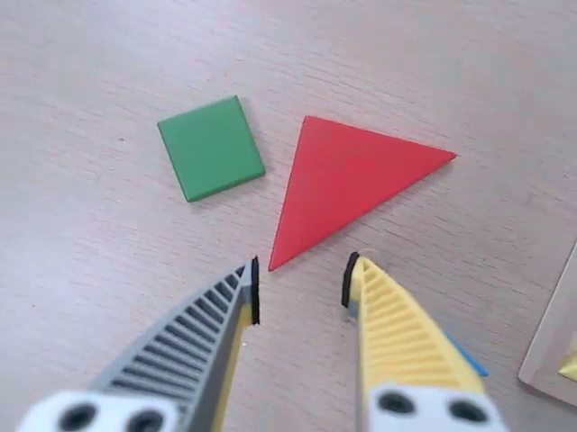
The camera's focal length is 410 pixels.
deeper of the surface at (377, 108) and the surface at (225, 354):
The surface at (377, 108)
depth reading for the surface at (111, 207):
0.177 m
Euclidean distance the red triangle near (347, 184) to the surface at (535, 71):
0.102 m
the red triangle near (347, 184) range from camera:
0.179 m
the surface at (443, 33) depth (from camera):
0.185 m
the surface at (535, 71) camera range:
0.187 m
